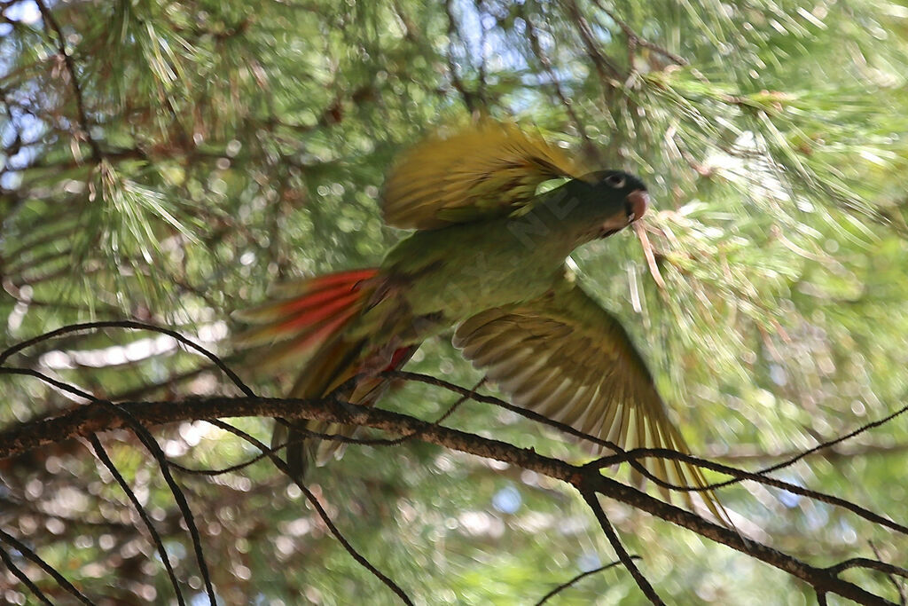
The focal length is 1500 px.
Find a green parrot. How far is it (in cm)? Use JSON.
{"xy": [482, 295], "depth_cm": 89.0}
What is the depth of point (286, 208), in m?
0.993
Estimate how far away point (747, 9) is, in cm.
89.9
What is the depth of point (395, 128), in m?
0.976
